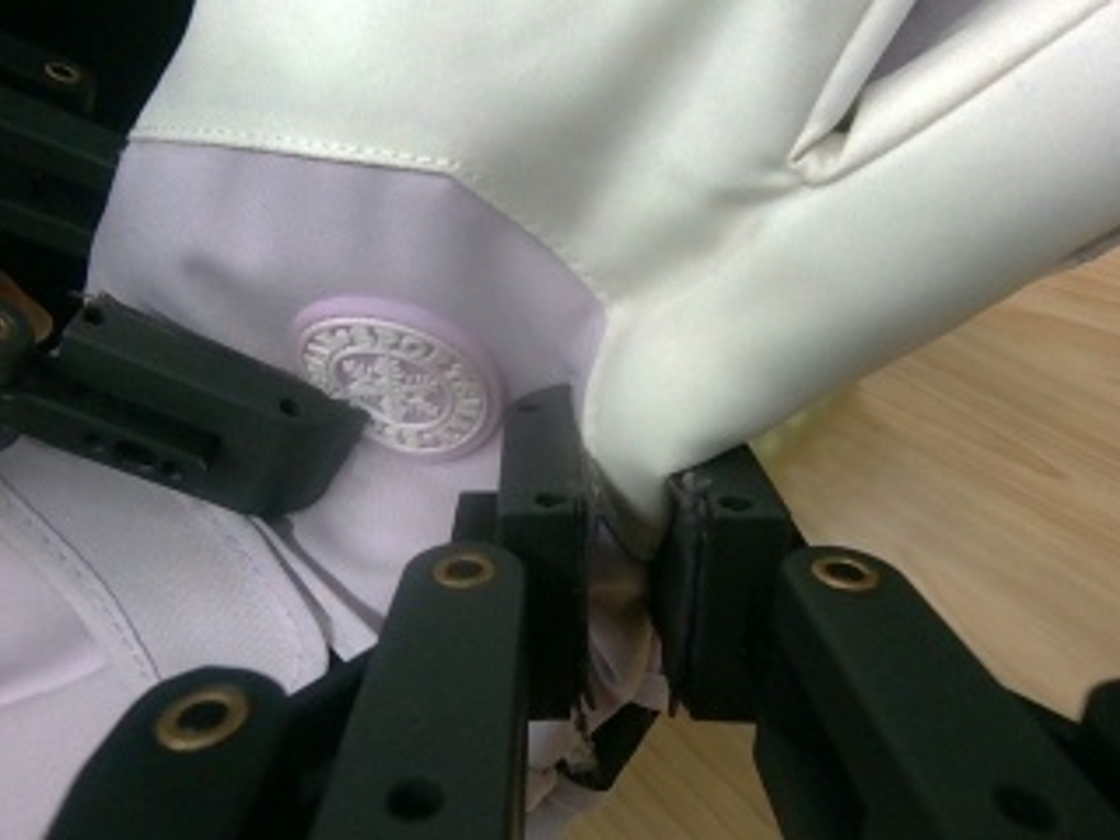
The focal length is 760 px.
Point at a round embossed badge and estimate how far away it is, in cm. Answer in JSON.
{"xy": [390, 358], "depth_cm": 9.4}
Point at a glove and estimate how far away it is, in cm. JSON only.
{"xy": [666, 204], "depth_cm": 8.1}
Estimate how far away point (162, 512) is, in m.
0.139
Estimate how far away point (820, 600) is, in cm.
6.6
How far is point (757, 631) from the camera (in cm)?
7.9
